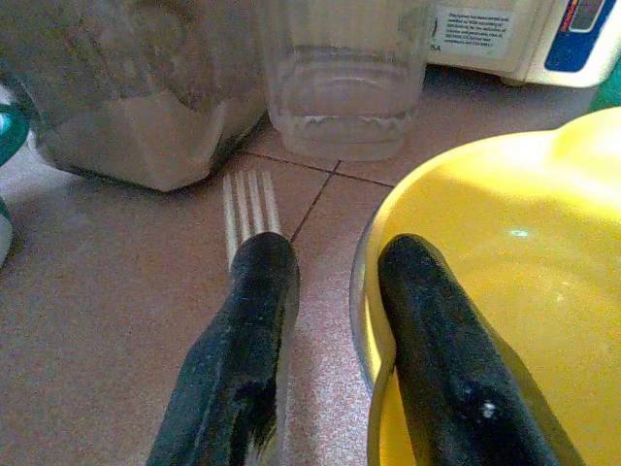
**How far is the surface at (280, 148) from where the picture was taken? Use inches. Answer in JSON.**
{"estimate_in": 9.1}

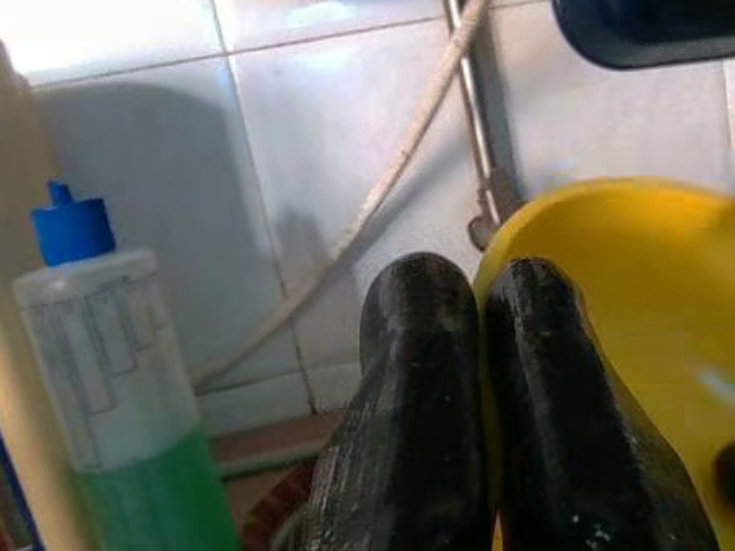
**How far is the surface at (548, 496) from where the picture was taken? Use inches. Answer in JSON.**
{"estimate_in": 2.3}

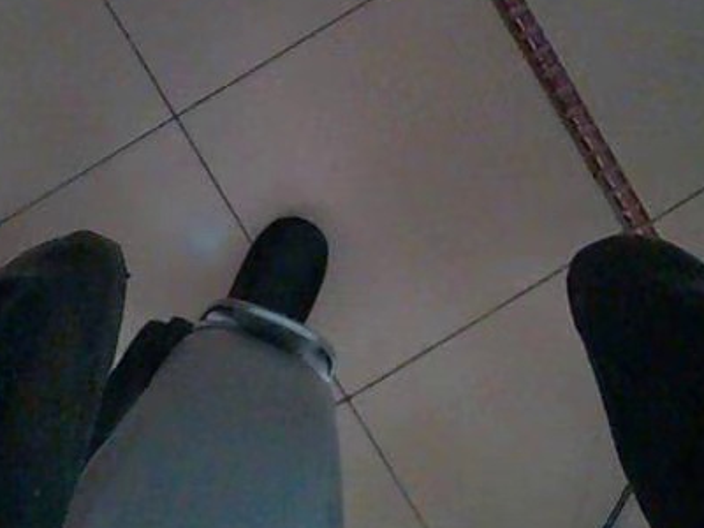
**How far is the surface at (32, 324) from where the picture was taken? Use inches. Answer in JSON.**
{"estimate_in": 2.7}

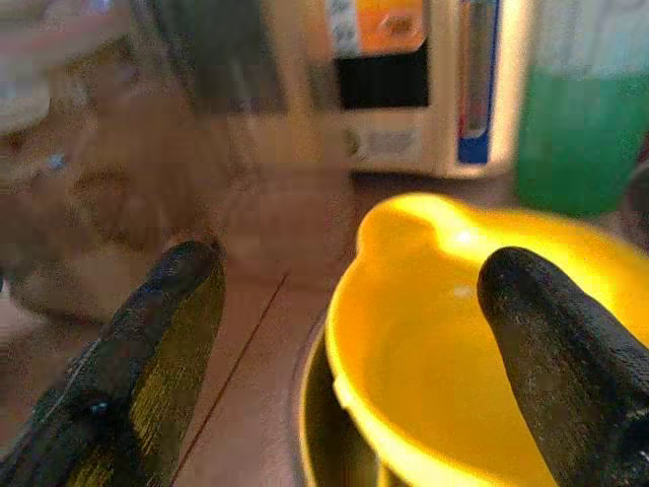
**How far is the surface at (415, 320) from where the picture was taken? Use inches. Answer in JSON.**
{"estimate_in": 7.2}

